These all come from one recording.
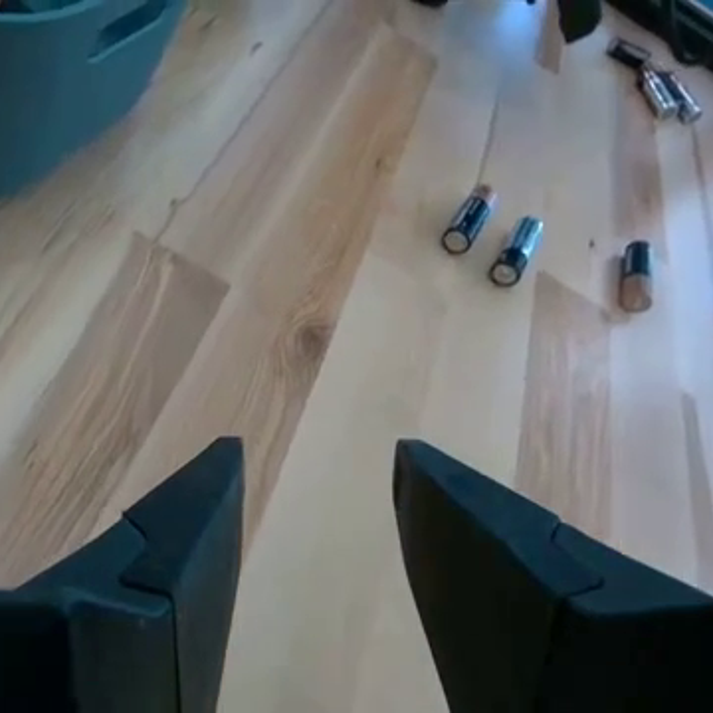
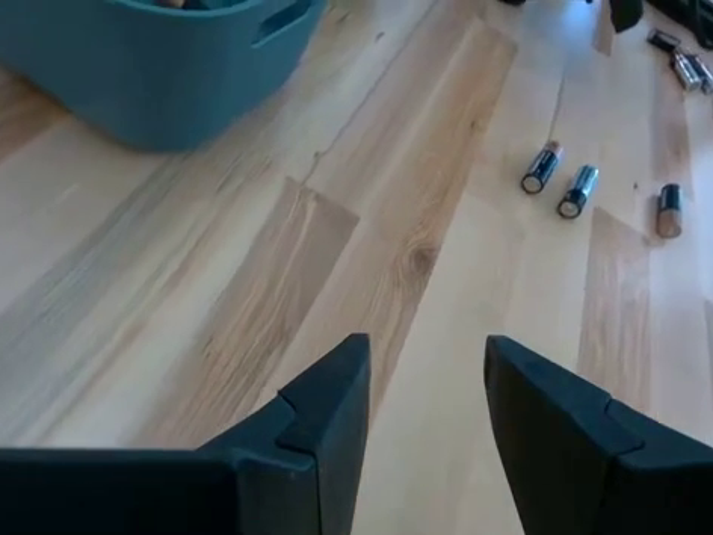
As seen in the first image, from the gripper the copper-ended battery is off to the right.
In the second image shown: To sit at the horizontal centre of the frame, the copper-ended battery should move left.
